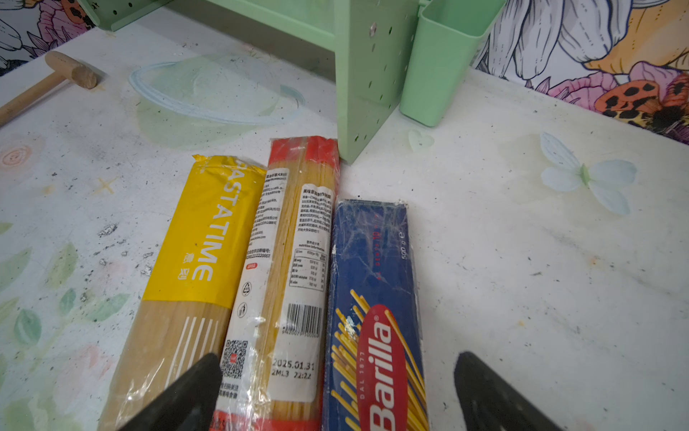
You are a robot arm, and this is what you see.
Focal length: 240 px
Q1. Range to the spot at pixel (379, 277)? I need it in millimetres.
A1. 184 millimetres.

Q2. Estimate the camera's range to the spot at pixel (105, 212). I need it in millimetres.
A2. Its depth is about 261 millimetres.

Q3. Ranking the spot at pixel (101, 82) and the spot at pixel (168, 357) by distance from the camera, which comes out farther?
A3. The spot at pixel (101, 82), by depth.

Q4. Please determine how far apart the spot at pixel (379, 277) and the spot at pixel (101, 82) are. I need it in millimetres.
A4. About 482 millimetres.

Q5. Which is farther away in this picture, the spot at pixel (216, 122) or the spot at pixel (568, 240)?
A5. My answer is the spot at pixel (216, 122).

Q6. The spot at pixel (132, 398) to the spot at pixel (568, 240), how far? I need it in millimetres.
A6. Close to 390 millimetres.

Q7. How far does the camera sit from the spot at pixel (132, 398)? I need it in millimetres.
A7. Close to 159 millimetres.

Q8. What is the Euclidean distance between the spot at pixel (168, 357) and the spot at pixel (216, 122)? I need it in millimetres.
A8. I get 266 millimetres.

